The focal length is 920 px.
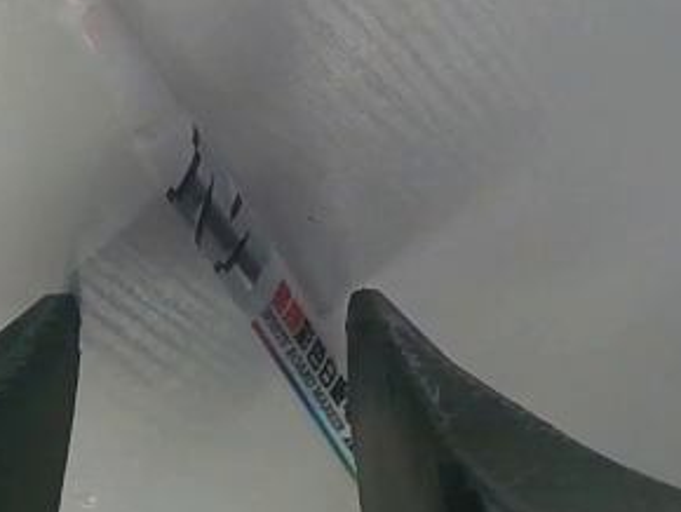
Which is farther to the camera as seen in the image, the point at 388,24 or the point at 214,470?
the point at 214,470

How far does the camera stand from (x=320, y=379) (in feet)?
0.541

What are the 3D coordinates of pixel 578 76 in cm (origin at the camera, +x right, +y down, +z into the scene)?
(3.8, -2.9, 14.6)

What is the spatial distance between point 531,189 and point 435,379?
0.057 metres

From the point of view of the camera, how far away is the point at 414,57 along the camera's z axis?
139 mm

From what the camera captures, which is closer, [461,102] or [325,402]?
[461,102]

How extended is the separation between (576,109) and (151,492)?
0.333 feet

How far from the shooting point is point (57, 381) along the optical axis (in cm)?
12.7

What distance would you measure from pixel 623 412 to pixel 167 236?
9.6 cm

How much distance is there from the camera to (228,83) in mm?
135

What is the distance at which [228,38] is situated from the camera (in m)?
0.131

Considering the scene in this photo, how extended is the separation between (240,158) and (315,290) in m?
0.028

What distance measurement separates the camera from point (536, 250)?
6.35 inches

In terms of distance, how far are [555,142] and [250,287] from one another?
55mm

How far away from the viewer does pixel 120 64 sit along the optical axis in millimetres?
129

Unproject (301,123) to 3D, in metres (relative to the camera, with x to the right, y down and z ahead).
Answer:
(-0.006, -0.021, 0.140)

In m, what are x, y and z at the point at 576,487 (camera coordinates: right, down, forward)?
(0.019, 0.019, 0.079)

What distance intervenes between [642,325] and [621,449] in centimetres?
2.9

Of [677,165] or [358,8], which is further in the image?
[677,165]

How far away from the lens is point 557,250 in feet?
0.533

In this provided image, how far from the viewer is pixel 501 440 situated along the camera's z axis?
0.092 metres
